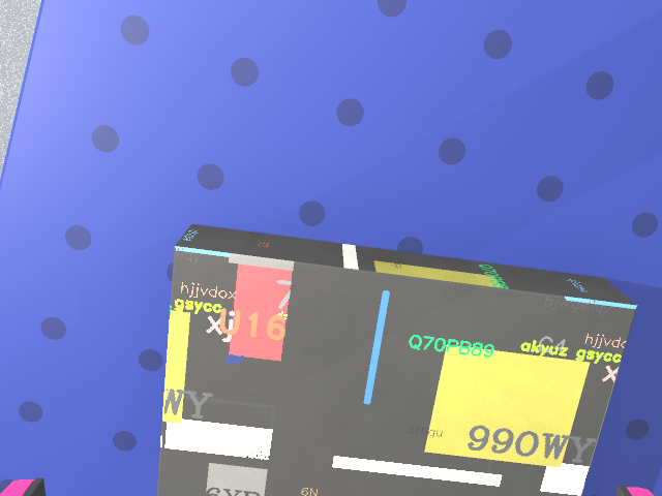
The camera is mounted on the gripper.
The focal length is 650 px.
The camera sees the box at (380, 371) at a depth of two hundred seventy-six millimetres.
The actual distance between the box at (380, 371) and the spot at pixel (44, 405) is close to one hundred sixty-nine millimetres.
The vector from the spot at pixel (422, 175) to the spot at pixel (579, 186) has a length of seventy millimetres.
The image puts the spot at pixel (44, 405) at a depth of three hundred twenty millimetres.
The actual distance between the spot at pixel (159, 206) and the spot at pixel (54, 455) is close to one hundred forty-three millimetres.
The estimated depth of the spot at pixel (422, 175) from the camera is two hundred eighty-eight millimetres.
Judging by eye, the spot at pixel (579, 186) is two hundred ninety millimetres from the camera.
